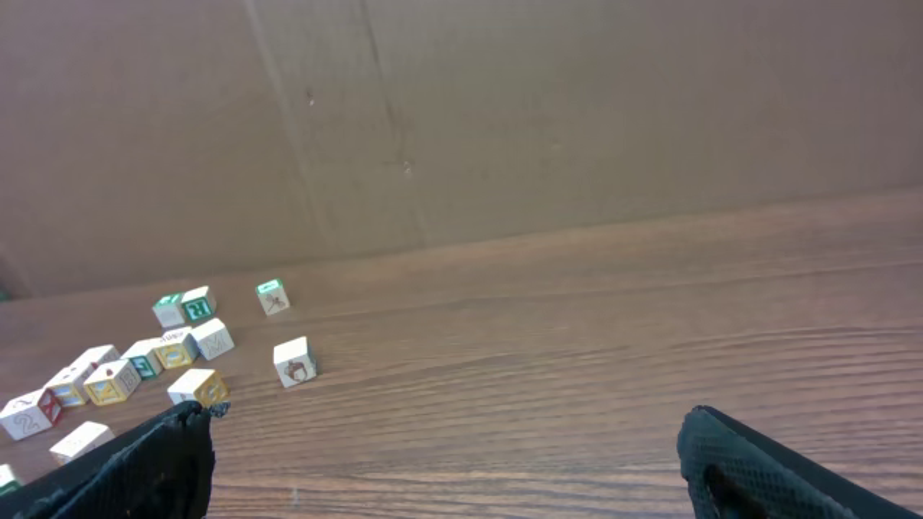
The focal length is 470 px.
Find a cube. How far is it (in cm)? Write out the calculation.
Location: (293, 355)
Edges: (288, 341), (301, 381)
Size in the image = √((301 - 288)² + (381 - 341)²) = 42 px
Real size ≈ 3.8 cm
Depth = focal length × real size / size in the image = 470 × 3.8 / 42 = 42.5 cm
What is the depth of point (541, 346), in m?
0.404
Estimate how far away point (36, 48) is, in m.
0.615
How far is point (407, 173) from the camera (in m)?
0.612
